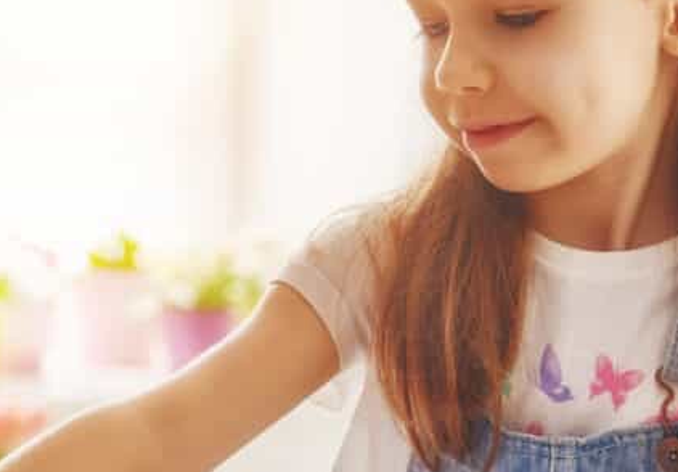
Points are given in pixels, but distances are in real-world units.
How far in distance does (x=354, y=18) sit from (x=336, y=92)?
4.4 inches

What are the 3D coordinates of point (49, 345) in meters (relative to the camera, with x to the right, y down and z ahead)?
(-0.40, 0.15, 2.87)

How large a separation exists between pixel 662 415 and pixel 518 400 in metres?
0.10

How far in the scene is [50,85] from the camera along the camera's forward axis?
10.0 feet

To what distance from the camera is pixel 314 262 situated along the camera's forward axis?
137cm

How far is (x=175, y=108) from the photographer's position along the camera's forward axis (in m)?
3.22

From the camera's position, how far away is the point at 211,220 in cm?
325

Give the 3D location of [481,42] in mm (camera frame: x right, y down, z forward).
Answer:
(78, -106, 1161)

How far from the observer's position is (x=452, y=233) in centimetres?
138

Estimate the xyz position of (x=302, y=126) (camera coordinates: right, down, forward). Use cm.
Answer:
(-5, -17, 317)

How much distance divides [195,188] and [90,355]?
442 mm

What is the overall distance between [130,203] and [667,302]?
1908mm

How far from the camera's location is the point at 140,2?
10.4ft

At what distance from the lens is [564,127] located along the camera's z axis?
1.18 metres

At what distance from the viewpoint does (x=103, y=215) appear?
313 cm

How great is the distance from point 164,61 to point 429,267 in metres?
1.90

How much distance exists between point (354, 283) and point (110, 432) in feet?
0.76

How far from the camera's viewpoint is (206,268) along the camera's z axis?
282cm
